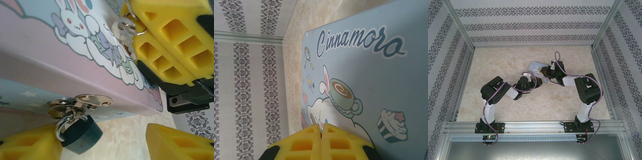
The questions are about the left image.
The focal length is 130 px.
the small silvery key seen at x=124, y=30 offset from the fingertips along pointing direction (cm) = 1.4
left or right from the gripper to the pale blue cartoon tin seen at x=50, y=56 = left
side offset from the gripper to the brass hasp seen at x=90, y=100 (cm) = left: 0.8
